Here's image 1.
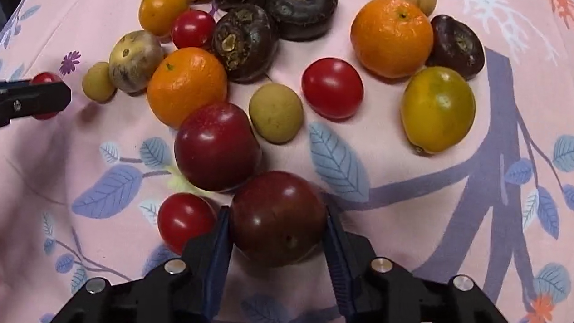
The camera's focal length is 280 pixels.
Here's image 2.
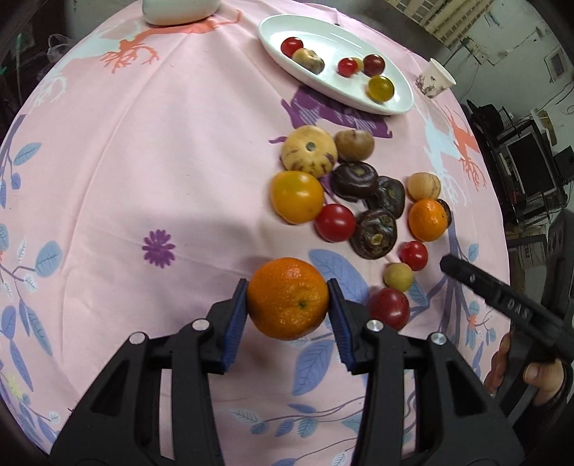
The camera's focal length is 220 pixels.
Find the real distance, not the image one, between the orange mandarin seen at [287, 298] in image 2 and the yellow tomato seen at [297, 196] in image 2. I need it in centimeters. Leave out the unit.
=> 7.8
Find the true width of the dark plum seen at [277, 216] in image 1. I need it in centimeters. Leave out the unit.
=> 3.9
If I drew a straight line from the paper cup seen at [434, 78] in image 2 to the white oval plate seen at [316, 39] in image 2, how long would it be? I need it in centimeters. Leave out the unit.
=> 24.6
